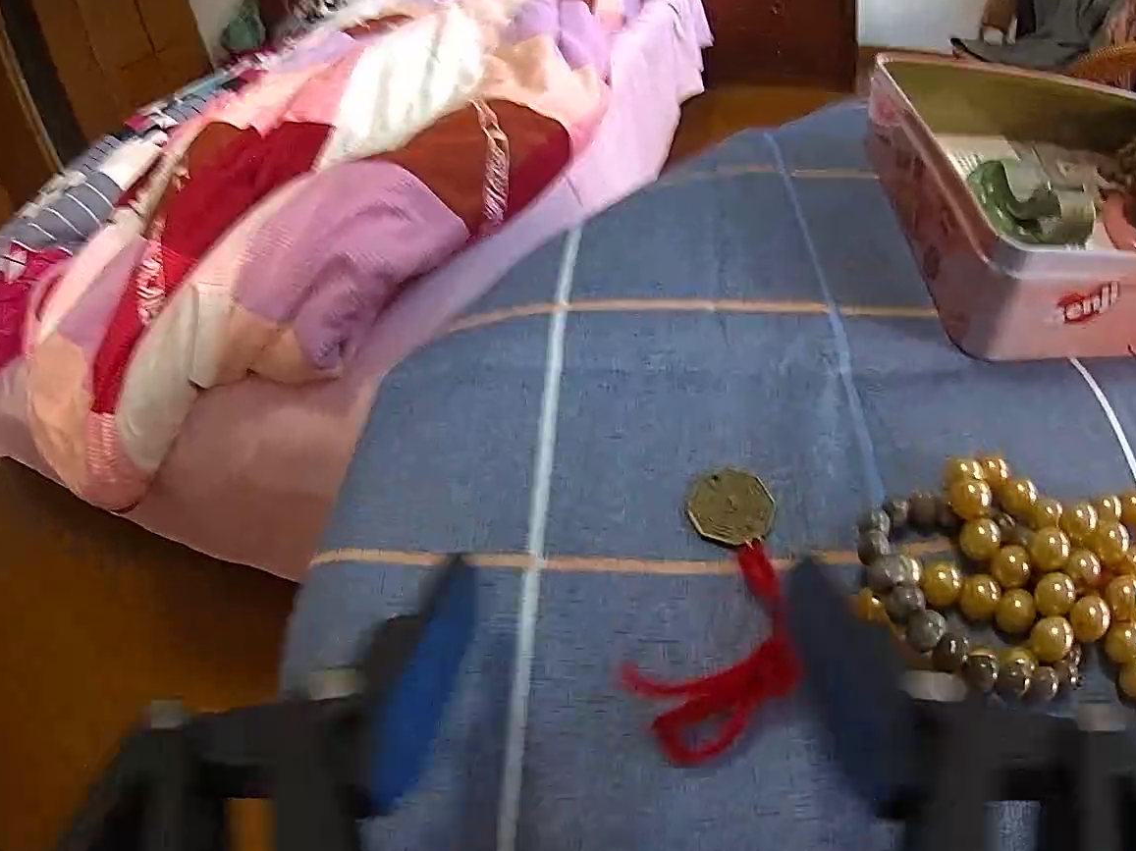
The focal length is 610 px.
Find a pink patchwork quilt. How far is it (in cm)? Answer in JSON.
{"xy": [309, 192], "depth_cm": 41.6}
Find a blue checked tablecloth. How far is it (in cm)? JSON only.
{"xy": [682, 379], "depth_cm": 17.7}
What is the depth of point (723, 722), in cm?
11.4
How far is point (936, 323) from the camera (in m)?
0.187
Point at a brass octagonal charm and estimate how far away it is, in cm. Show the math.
Position in the image: (729, 508)
Endpoints: (686, 490), (772, 523)
Apparent span = sqrt((772 - 686)^2 + (523 - 490)^2) = 92 px
Actual span ≈ 2.4 cm
Depth = focal length * actual span / apparent span = 610 * 2.4 / 92 = 15.9 cm
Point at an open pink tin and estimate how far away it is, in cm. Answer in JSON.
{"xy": [1105, 310], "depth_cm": 15.1}
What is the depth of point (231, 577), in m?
0.839
